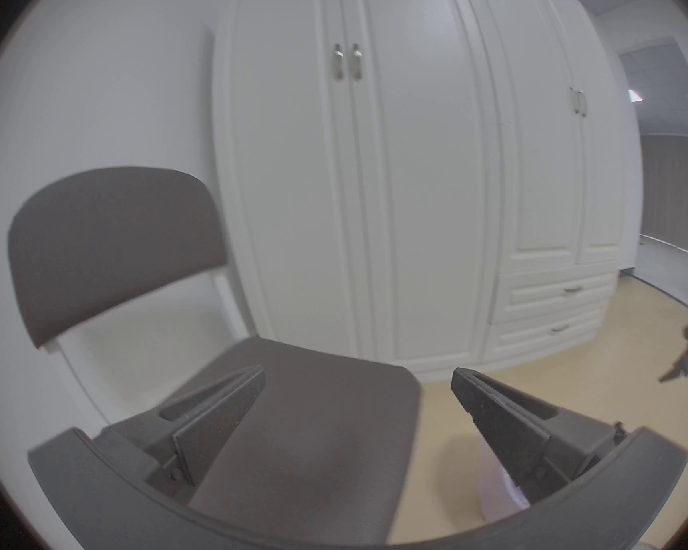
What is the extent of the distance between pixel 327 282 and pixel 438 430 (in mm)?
595

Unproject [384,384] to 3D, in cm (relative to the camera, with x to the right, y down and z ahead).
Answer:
(5.5, 15.5, 26.8)

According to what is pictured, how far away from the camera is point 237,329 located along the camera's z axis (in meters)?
0.418

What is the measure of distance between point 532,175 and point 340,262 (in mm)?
633

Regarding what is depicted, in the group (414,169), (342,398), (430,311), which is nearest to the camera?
(342,398)

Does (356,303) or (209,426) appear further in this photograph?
(356,303)

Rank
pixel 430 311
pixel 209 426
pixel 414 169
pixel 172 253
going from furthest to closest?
pixel 430 311 → pixel 414 169 → pixel 172 253 → pixel 209 426

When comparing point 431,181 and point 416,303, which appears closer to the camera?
point 431,181

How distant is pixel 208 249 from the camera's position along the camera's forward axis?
1.154 feet

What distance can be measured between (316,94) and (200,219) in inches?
16.03

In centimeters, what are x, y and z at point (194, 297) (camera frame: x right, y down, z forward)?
(-52.6, 7.9, 64.1)

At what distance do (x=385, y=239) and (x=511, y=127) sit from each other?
0.497 m

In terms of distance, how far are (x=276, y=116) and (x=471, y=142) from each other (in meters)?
0.511

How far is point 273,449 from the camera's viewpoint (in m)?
0.187

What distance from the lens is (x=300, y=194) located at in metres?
0.511

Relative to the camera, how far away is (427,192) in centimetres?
48.2

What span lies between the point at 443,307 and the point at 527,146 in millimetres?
556

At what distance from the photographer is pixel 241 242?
568 mm

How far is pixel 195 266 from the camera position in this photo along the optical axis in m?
0.327

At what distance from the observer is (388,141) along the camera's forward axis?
0.446 meters

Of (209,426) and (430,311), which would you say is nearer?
(209,426)

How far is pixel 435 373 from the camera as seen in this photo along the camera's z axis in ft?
2.298

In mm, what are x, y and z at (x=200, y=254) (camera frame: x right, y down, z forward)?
(-262, -36, 335)
